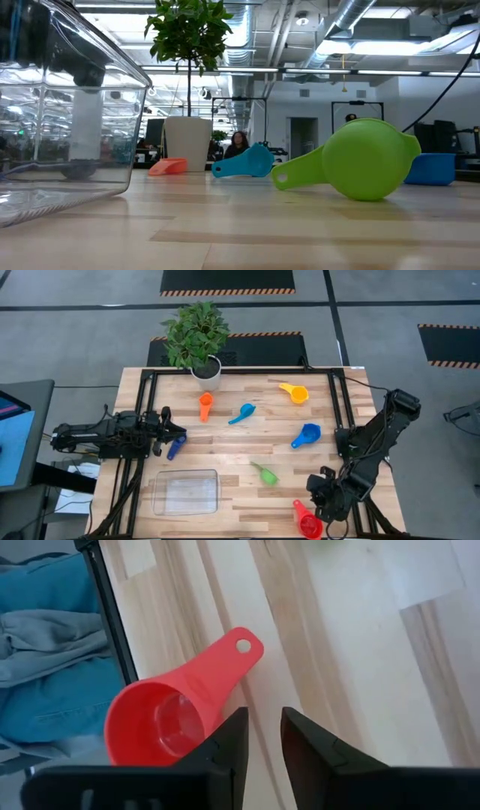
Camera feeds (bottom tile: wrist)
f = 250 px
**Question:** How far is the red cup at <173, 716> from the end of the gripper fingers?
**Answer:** 13.3 cm.

